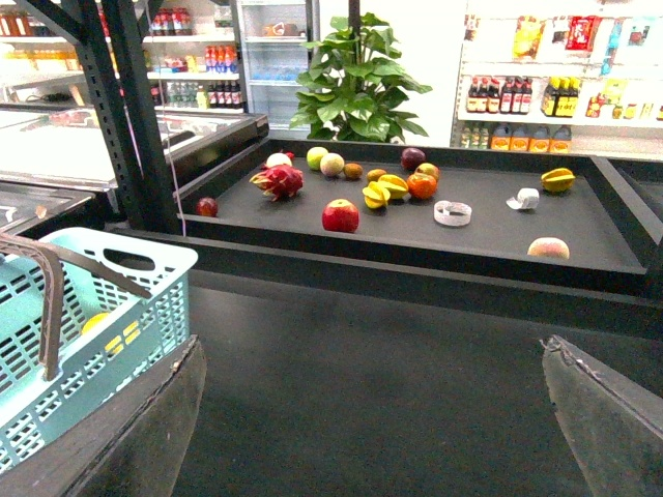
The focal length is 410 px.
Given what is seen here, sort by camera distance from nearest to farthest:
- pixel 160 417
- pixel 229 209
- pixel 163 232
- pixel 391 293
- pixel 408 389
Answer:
pixel 160 417 < pixel 408 389 < pixel 391 293 < pixel 163 232 < pixel 229 209

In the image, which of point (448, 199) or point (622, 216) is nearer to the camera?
point (622, 216)

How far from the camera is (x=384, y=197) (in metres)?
1.162

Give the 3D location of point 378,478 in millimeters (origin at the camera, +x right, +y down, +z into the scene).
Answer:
(57, 278, 505)

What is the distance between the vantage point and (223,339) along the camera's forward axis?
720 mm

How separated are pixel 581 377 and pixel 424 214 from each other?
107.9 centimetres

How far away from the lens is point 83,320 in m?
0.678

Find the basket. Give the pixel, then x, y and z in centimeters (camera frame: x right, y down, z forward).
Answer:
(136, 311), at (-23.3, 6.9, 48.8)

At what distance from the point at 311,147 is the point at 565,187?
0.866 meters

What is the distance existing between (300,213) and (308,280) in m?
0.347

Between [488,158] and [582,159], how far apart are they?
29.3cm

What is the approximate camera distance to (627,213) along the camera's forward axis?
100.7 centimetres

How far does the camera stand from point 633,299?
689 mm

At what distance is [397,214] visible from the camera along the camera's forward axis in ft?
3.737

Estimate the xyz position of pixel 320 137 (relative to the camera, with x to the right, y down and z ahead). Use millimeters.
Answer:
(-65, -658, 2329)

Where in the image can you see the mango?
(96, 323)

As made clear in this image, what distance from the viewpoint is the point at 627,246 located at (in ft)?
3.163

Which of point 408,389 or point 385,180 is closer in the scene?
point 408,389

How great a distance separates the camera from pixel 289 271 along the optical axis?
850 millimetres
